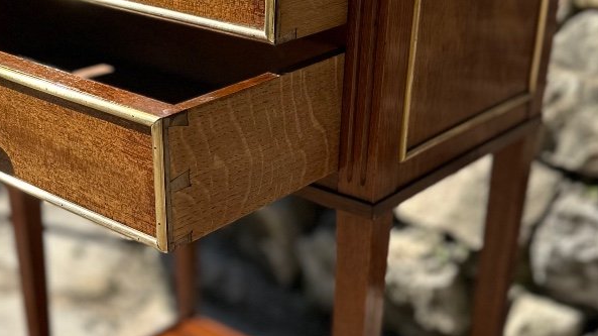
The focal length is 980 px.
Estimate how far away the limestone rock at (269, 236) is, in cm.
286.7
